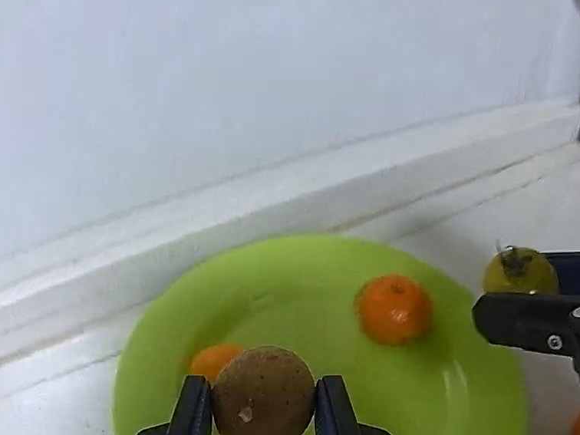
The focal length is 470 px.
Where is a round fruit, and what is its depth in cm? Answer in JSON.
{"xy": [393, 307], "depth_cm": 24.9}
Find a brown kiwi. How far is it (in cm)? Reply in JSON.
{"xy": [265, 390], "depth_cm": 10.6}
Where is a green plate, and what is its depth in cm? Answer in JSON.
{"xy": [449, 397], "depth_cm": 23.7}
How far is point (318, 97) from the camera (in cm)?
28.7
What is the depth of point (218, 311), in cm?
28.1
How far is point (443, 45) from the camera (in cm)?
30.6
